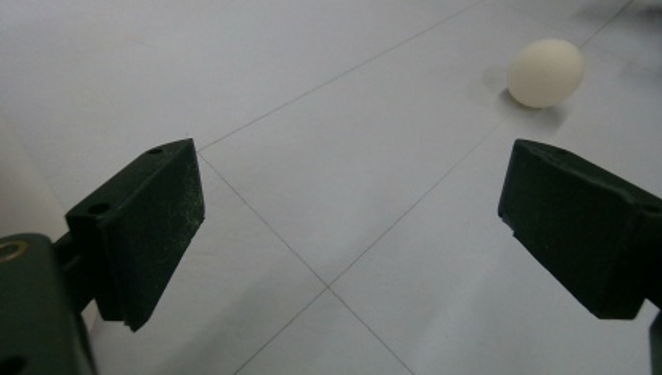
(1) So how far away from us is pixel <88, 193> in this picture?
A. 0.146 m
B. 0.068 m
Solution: A.
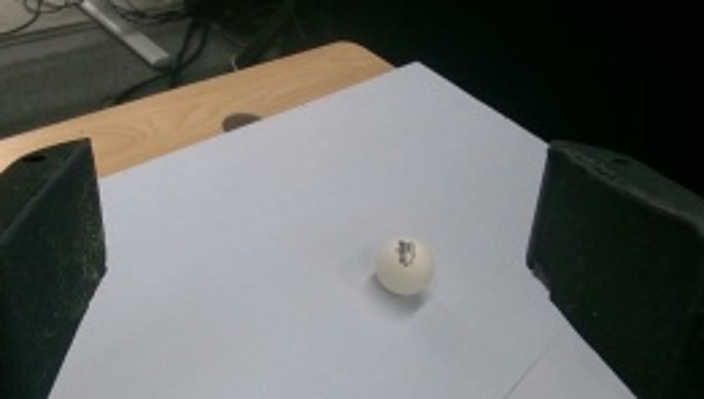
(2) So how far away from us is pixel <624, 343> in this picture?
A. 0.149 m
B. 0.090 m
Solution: B.
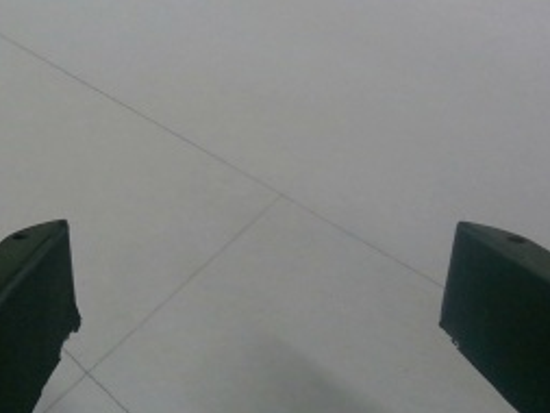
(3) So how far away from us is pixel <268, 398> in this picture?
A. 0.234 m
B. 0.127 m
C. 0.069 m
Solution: B.
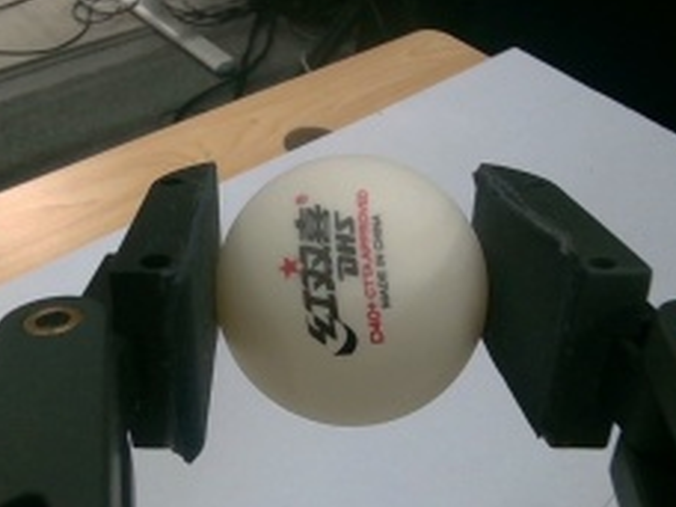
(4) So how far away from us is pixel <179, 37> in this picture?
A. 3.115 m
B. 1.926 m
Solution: B.
